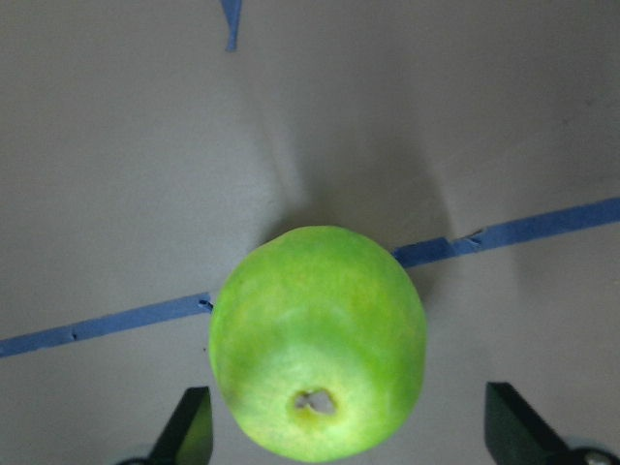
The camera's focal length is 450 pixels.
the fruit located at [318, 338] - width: 74 mm.
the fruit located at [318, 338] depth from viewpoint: 134 mm.
